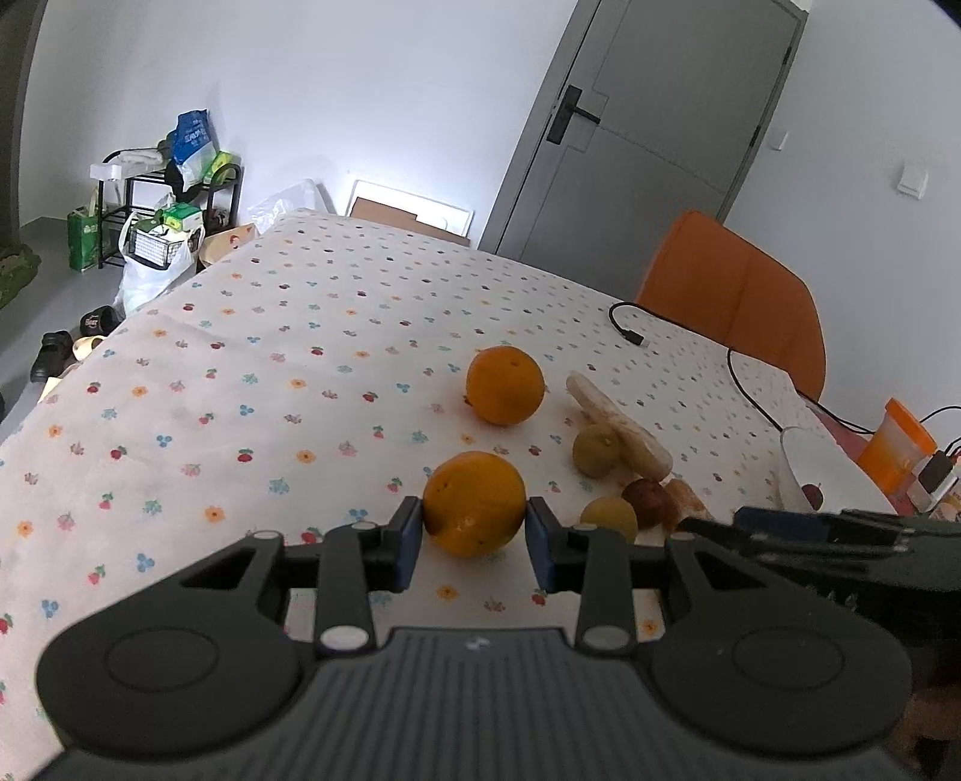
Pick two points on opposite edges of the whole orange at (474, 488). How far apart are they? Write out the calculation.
Actual size ≈ 3.6 cm
Endpoints: (474, 451), (474, 556)
Apparent size = 556 - 451 = 105 px
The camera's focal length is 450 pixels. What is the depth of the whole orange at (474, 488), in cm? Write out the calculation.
Depth = focal length · actual size / apparent size = 450 · 3.6 / 105 = 15.4 cm
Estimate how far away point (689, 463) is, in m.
0.279
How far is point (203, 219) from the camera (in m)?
1.293
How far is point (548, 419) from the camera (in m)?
0.263
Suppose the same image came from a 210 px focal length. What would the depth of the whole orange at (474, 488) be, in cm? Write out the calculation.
Depth = focal length · actual size / apparent size = 210 · 3.6 / 105 = 7.2 cm
